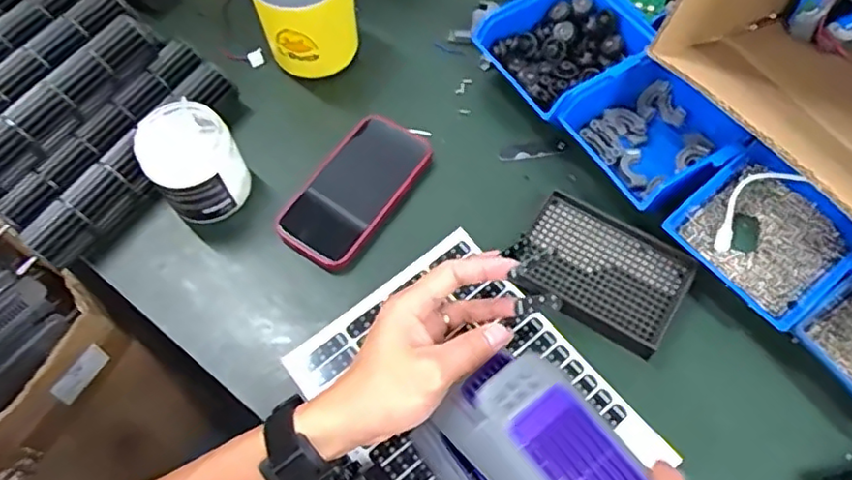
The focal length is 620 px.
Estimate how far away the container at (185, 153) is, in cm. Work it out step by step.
Edges: (153, 109), (238, 211)
Physical span ~ 11.4 cm
Apparent span = sqrt((238 - 153)**2 + (211 - 109)**2) = 133 px
Depth = focal length * physical span / apparent span = 620 * 11.4 / 133 = 53.1 cm
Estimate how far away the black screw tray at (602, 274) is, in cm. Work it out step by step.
Edges: (525, 232), (675, 313)
Physical span ~ 13.9 cm
Apparent span = sqrt((675 - 525)**2 + (313 - 232)**2) = 170 px
Depth = focal length * physical span / apparent span = 620 * 13.9 / 170 = 50.7 cm
